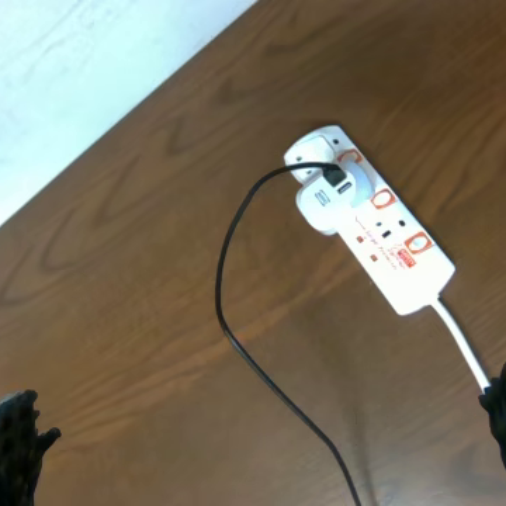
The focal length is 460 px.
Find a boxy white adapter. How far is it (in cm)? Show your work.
Position in the image: (350, 204)
Endpoints: (297, 142), (470, 348)
Size in the image = sqrt((470 - 297)^2 + (348 - 142)^2) = 269 px
Real size ≈ 25.5 cm
Depth = focal length * real size / size in the image = 460 * 25.5 / 269 = 43.6 cm
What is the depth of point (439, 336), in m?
0.41
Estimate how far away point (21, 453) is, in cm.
8.6
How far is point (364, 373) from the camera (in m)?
0.43
